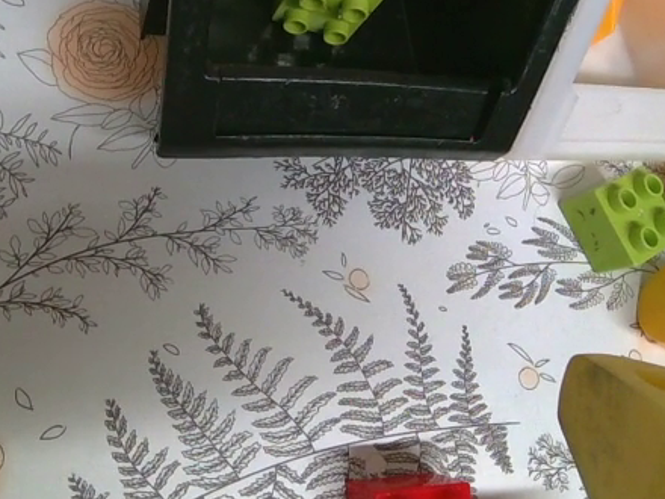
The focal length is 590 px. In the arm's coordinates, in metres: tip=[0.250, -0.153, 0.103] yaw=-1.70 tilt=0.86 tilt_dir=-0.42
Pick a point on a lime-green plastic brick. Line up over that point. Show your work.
Lime-green plastic brick: at (623, 223)
Where the gripper would land: (169, 390)
Error right in the image ≈ 0.166 m
Error up in the image ≈ 0.058 m
Image right, in the arm's axes = (cos(yaw), sin(yaw)) = (cos(-1.70), sin(-1.70)) = (-0.129, -0.992)
Image up, in the arm's axes = (-sin(yaw), cos(yaw)) = (0.992, -0.129)
Move = error right * image right + error up * image up = 0.166 * (-0.129, -0.992) + 0.058 * (0.992, -0.129) = (0.036, -0.172) m
Goal = tip + move = (0.250, -0.153) + (0.036, -0.172) = (0.286, -0.325) m
Distance to move = sqrt(0.036^2 + (-0.172)^2) = 0.176 m
Lined up before moving (within 0.02 m)? 0.176 >= 0.02, so no
